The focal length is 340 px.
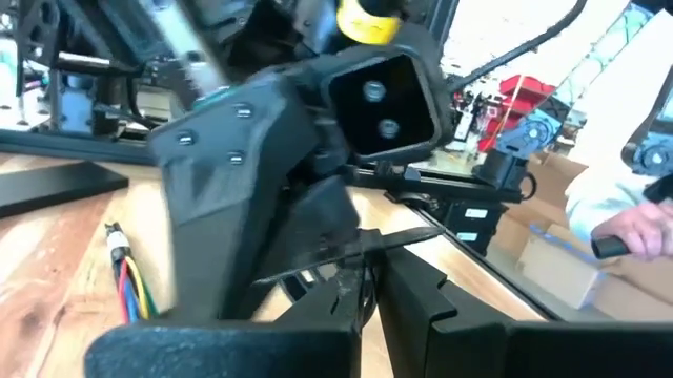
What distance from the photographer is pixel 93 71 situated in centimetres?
31.2

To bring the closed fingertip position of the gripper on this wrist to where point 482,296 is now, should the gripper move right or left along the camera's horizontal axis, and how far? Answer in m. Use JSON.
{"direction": "right", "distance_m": 0.108}

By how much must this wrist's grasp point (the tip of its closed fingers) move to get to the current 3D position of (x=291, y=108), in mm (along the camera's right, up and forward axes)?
(-26, 48, 9)

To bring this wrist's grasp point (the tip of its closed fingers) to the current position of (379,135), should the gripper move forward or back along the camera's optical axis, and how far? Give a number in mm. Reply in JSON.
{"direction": "forward", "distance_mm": 43}

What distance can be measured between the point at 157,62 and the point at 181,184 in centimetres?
5.1

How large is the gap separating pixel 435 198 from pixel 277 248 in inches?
17.73

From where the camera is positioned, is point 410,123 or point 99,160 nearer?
point 410,123

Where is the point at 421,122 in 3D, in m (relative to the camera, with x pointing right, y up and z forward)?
(0.035, 0.030, 0.146)

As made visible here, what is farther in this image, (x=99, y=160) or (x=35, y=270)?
(x=99, y=160)

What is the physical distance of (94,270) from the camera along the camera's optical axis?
199mm

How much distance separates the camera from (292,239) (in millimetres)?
116

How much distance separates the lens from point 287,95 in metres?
0.12

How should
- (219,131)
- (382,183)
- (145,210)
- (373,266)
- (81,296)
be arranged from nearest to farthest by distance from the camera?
1. (373,266)
2. (219,131)
3. (81,296)
4. (145,210)
5. (382,183)

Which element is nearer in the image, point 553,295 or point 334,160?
point 334,160

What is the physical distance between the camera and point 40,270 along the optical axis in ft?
0.62

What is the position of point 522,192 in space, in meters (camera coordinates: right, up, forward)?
(0.328, -0.002, 0.607)

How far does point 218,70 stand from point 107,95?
0.940 feet

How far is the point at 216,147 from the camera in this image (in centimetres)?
12.1

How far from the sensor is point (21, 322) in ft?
0.51

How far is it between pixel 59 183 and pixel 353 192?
0.30 m

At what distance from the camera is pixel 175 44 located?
118 millimetres

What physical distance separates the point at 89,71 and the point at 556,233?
8.974ft

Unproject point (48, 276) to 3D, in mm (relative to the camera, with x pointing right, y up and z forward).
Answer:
(-160, -47, 186)

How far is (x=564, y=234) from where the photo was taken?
2336 millimetres

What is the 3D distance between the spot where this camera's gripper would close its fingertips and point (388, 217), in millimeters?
289

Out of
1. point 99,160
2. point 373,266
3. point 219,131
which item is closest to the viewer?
point 373,266

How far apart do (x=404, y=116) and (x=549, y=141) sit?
1.623 feet
